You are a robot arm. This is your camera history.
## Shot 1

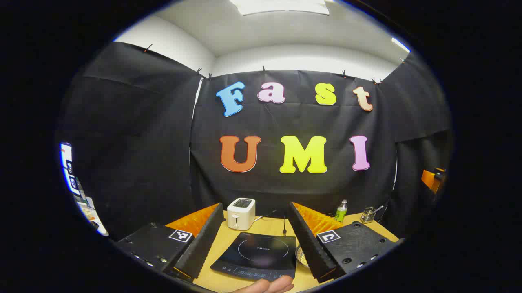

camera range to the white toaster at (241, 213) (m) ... 0.549
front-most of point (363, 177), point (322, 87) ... point (363, 177)
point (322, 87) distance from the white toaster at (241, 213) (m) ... 1.216
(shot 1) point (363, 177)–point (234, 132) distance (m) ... 1.100
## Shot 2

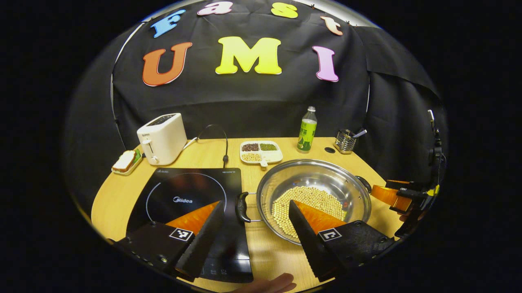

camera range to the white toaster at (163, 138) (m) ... 0.337
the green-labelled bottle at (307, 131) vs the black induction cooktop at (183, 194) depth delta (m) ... 0.232
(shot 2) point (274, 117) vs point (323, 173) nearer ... point (323, 173)
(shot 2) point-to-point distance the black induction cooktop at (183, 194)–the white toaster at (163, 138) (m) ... 0.234
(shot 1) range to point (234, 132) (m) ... 0.960
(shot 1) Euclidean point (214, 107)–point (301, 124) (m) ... 0.719
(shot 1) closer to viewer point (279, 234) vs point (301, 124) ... point (279, 234)
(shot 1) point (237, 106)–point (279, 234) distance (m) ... 1.035
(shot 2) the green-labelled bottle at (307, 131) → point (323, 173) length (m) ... 0.207
